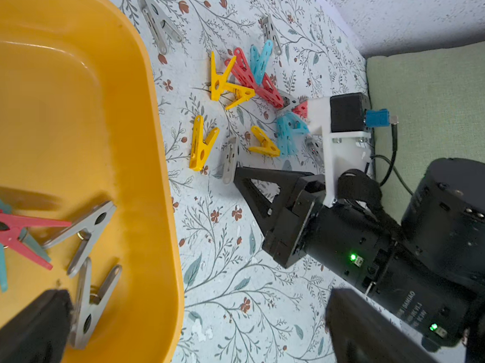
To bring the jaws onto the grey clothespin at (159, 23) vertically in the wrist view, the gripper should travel 6 centimetres up.
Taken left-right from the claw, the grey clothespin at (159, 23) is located 5 centimetres left.
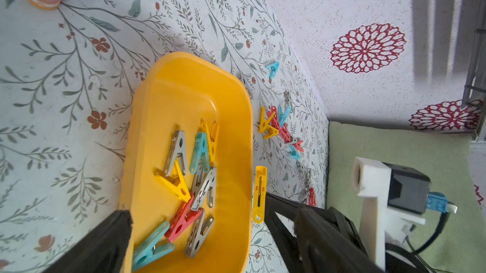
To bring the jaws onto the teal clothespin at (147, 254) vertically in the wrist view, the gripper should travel 13 centimetres down.
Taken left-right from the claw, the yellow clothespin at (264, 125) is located 10 centimetres right.
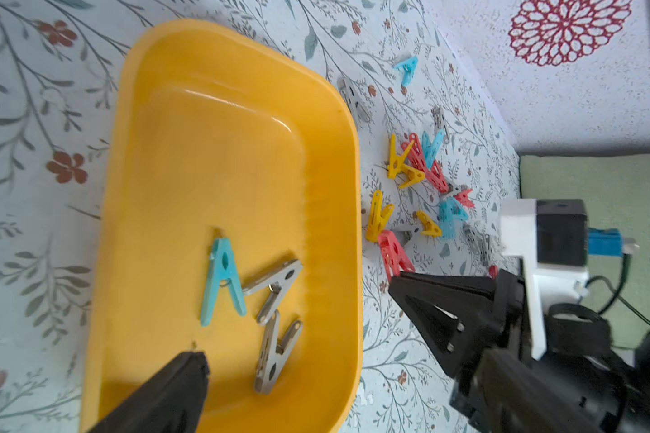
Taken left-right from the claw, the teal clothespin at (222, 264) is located 9 centimetres left.
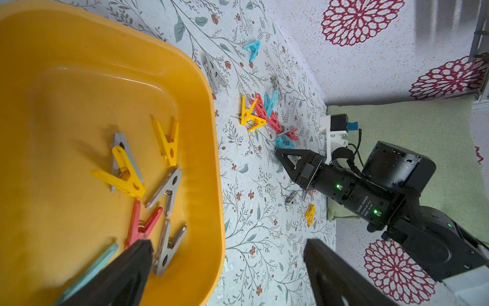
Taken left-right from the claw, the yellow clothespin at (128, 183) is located 10 centimetres left.
